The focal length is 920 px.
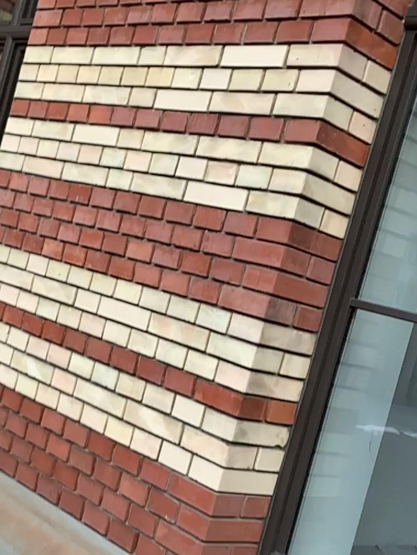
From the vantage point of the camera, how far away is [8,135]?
353cm

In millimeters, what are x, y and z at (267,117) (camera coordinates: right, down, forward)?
(171, -465, 2699)

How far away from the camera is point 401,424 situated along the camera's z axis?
449cm

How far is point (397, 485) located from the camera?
462 cm

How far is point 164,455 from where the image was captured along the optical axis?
106 inches

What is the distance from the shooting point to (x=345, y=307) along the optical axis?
2.64m

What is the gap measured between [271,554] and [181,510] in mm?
288

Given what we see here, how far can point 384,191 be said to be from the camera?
2.76m

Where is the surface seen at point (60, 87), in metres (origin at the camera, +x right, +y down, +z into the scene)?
(-0.55, -0.70, 3.35)

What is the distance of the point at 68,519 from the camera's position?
2.88 metres

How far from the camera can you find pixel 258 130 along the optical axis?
8.89 feet

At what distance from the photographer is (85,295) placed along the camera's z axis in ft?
9.93

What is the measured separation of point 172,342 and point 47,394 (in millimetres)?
582

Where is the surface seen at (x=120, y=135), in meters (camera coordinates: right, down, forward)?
(-0.29, -0.48, 3.06)

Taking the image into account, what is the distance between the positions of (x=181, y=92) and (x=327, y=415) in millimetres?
1104

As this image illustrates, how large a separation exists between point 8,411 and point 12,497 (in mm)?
315
